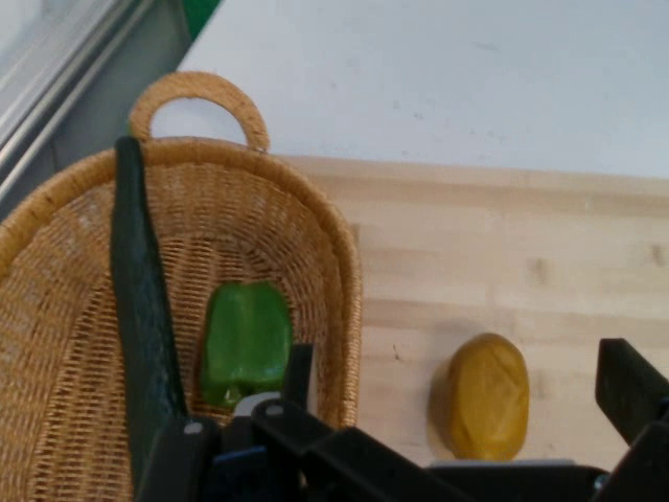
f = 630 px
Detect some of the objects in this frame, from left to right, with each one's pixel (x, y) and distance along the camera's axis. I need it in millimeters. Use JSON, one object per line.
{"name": "green cucumber", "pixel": [154, 392], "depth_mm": 402}
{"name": "wicker basket", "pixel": [221, 212], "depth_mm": 522}
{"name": "green bell pepper", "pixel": [248, 341], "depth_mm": 409}
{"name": "yellow potato", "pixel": [487, 383], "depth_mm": 411}

